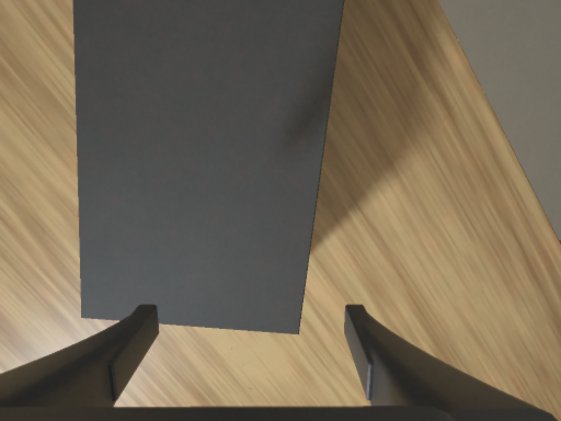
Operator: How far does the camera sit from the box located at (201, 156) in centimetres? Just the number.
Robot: 14.9
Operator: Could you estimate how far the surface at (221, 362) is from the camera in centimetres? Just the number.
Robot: 26.5
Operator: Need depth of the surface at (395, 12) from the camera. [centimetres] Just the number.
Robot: 21.2
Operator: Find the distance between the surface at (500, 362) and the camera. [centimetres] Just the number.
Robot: 27.5
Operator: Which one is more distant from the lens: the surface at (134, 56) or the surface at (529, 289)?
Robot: surface at (529, 289)
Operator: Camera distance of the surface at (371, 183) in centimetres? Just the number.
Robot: 23.7
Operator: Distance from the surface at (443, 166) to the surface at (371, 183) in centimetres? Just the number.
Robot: 5.4
